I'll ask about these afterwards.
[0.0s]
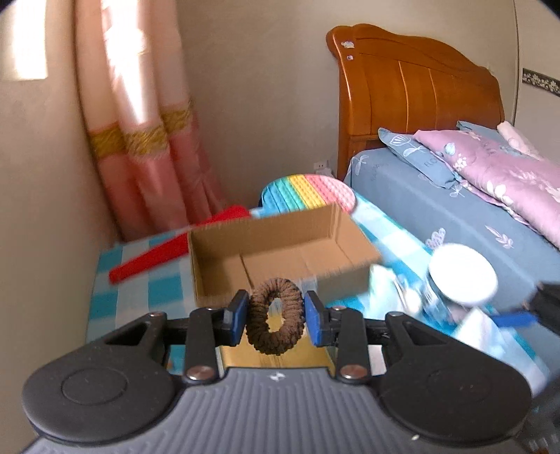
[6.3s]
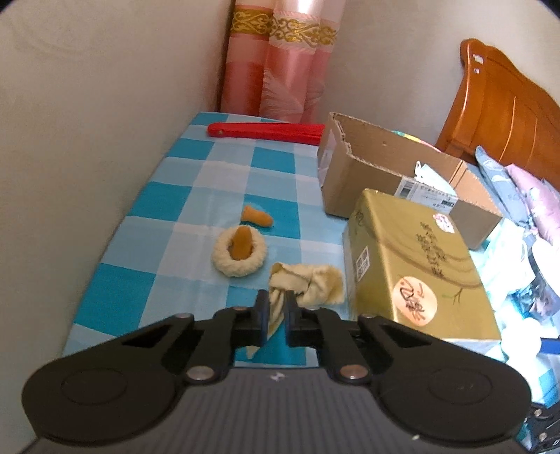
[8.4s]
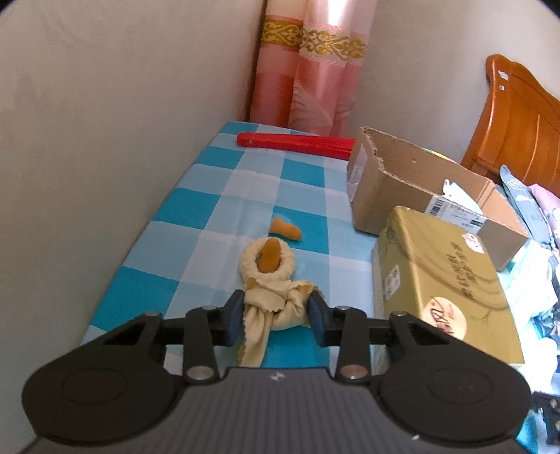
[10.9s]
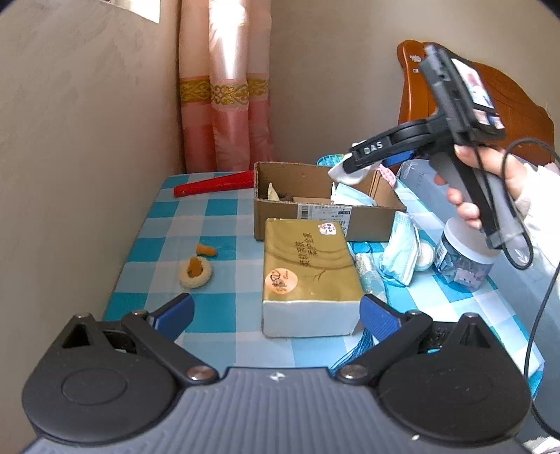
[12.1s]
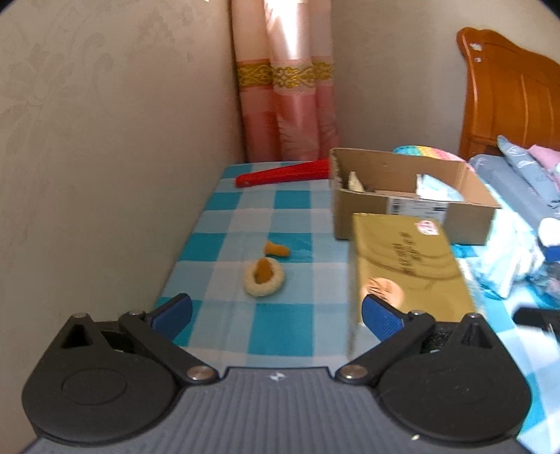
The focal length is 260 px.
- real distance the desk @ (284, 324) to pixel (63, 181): 8.4 inches
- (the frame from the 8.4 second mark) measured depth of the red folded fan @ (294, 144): 14.2 inches
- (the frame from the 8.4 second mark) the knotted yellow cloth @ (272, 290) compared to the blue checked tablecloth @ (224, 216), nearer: the knotted yellow cloth
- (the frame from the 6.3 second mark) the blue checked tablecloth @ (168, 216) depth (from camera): 8.7 inches
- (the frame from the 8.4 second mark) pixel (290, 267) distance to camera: 7.4 inches
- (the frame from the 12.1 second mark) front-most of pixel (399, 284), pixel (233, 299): pixel (399, 284)
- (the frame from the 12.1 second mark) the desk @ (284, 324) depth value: 8.8 inches
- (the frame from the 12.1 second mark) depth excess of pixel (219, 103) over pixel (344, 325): 9.4 inches
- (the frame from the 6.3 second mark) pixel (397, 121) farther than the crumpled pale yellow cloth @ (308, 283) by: 34.7 inches
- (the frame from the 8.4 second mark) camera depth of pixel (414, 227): 6.7 inches
